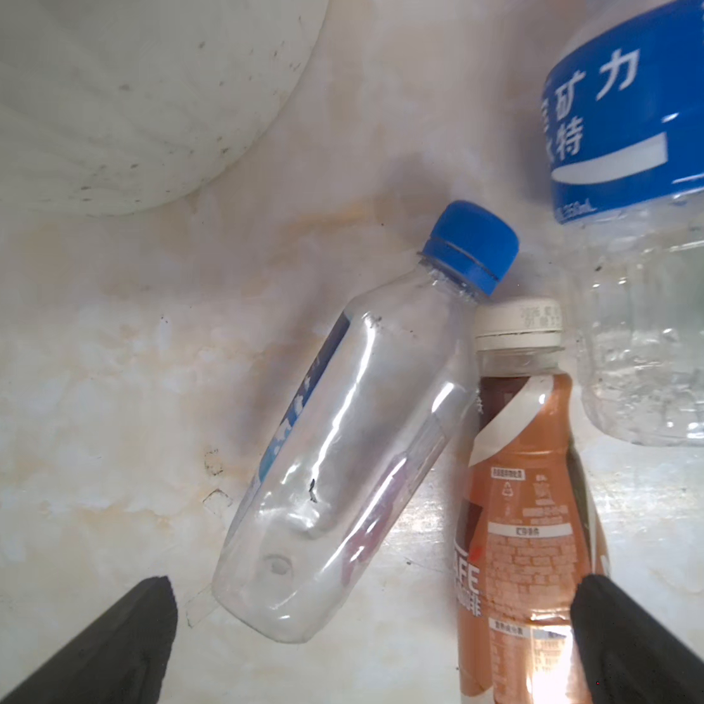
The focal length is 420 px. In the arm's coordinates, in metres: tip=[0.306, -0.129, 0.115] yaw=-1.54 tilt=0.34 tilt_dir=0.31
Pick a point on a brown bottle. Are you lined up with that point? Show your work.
Brown bottle: pixel (524, 526)
Where the gripper would land: (380, 492)
Offset right in the image ≈ 0.051 m
Offset up in the image ≈ -0.012 m
Image right, in the arm's axes = (cos(yaw), sin(yaw)) = (cos(-1.54), sin(-1.54)) = (0.031, -1.000)
Image up, in the arm's axes = (-sin(yaw), cos(yaw)) = (1.000, 0.031)
Move = offset right × image right + offset up × image up = 0.051 × (0.031, -1.000) + (-0.012) × (1.000, 0.031) = (-0.010, -0.051) m
Goal = tip + move = (0.306, -0.129) + (-0.010, -0.051) = (0.296, -0.180) m
Distance to move = √((-0.010)² + (-0.051)²) = 0.052 m
Lined up (within 0.02 m)? 0.052 ≥ 0.02, so no
